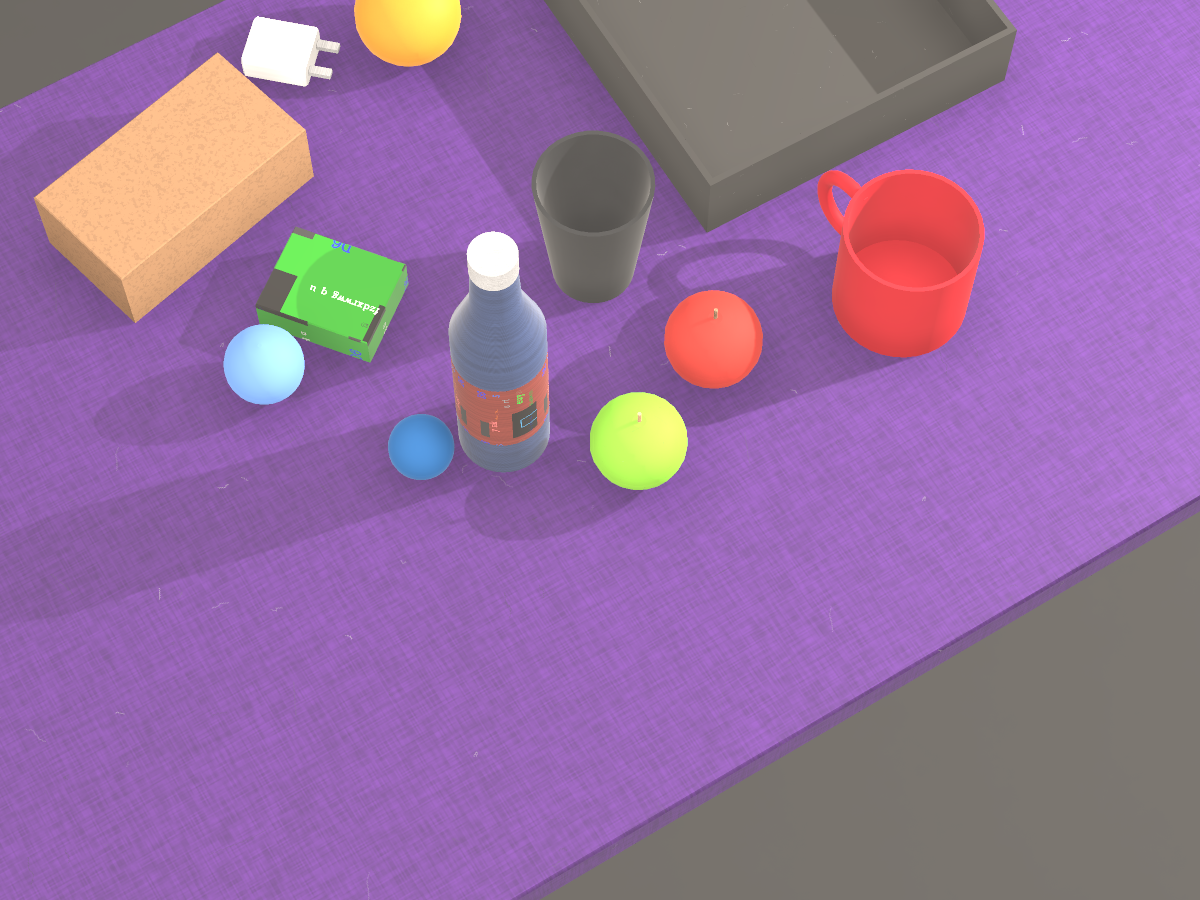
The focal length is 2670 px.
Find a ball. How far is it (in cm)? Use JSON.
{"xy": [421, 447], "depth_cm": 169.7}
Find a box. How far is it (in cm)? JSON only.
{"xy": [175, 186], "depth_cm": 175.8}
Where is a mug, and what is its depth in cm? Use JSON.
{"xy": [903, 250], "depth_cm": 180.3}
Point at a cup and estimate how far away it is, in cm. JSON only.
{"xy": [593, 200], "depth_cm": 177.9}
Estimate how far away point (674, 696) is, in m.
1.67
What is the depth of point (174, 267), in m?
1.77
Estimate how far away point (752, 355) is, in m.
1.73
